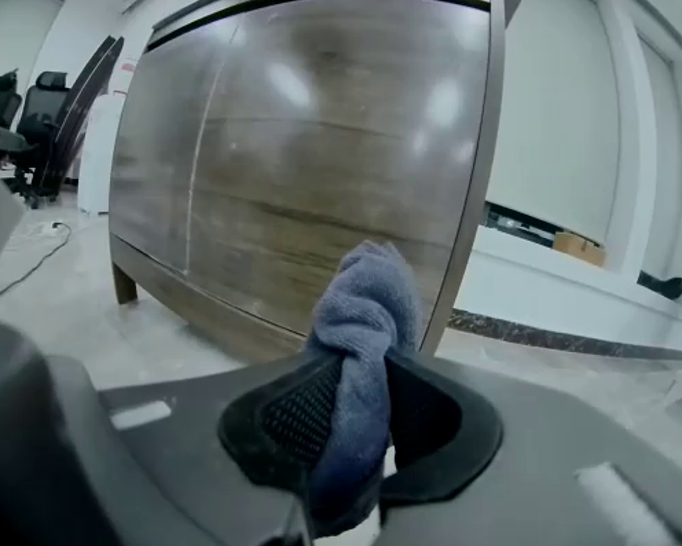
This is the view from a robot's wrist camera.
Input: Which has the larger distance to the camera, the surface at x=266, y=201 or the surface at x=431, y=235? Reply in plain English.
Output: The surface at x=266, y=201, by depth.
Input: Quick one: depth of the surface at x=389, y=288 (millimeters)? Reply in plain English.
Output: Close to 103 millimetres.
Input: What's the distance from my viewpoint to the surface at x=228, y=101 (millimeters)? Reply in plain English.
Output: It's roughly 221 millimetres from the lens.
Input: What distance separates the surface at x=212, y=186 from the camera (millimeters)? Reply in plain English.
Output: The surface at x=212, y=186 sits about 261 millimetres away.
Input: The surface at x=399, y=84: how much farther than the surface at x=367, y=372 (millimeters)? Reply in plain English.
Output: It's 70 millimetres farther away.
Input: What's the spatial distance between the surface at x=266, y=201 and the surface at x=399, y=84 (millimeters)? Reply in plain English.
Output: That's roughly 205 millimetres.
